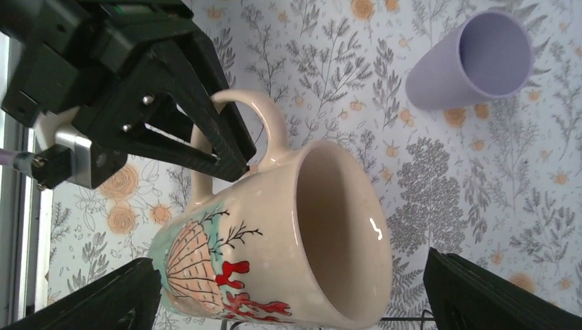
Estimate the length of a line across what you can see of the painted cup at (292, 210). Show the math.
True span ~ 12.0 cm
Opposite edges: (190, 200), (384, 219)
Apparent span = sqrt((384 - 190)**2 + (219 - 200)**2) = 195 px
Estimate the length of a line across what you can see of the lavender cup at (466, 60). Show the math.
True span ~ 7.1 cm
Opposite edges: (459, 25), (476, 103)
Apparent span = sqrt((476 - 459)**2 + (103 - 25)**2) = 80 px
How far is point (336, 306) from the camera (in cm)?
16.1
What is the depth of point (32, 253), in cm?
28.8
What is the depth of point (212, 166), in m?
0.169
